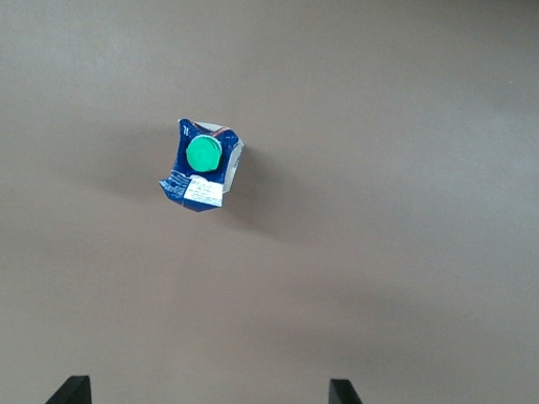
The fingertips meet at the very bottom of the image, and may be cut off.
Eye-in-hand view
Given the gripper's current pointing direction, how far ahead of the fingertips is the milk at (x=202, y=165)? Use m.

0.221 m.

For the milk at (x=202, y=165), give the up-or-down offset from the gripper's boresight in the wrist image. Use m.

Up: 0.105 m.

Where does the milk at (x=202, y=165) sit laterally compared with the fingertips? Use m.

Left: 0.023 m.

